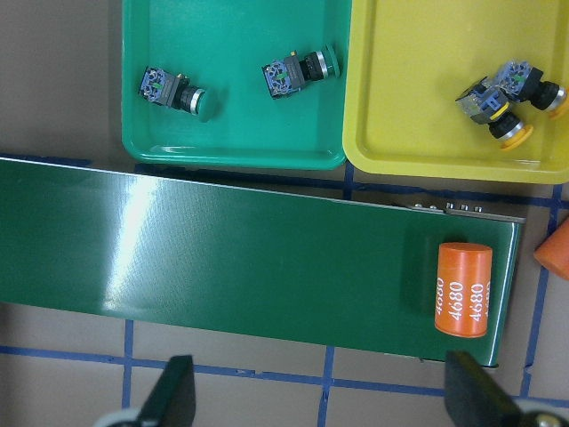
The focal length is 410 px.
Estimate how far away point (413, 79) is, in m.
0.458
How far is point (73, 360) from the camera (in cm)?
51.2
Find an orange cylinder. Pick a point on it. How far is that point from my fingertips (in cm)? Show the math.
Where the fingertips would meet: at (316, 362), depth ≈ 16.0 cm
Orange cylinder: at (465, 262), depth ≈ 38.4 cm
Ahead = object depth − fingertip depth = 38.4 − 16.0 = 22.4 cm
Right of the fingertips ≈ 15.5 cm
Down from the fingertips ≈ -1.2 cm
Distance = √(ahead² + right² + down²) = √(22.4² + 15.5² + (-1.2)²) = 27.3 cm
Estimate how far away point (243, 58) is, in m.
0.463
